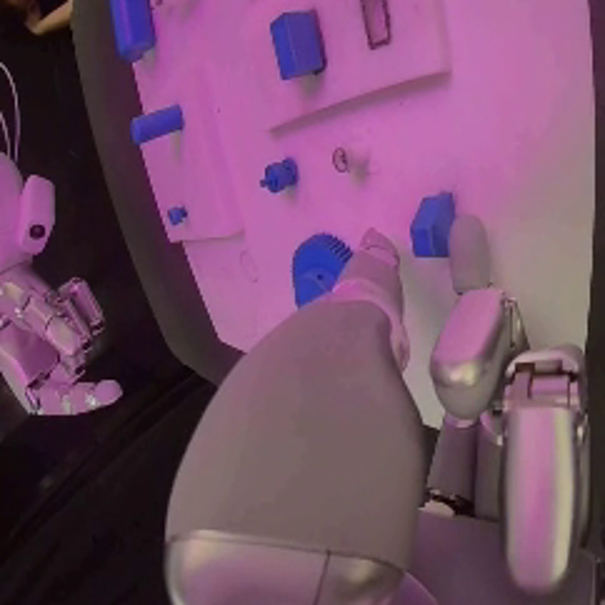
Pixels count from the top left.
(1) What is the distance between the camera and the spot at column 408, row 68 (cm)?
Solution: 11.4
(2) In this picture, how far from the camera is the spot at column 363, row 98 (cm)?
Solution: 14.1
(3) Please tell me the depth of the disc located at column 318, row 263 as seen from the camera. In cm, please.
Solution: 19.0
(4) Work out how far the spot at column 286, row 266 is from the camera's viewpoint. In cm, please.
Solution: 23.8
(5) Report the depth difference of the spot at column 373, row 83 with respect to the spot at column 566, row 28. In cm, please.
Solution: 5.5
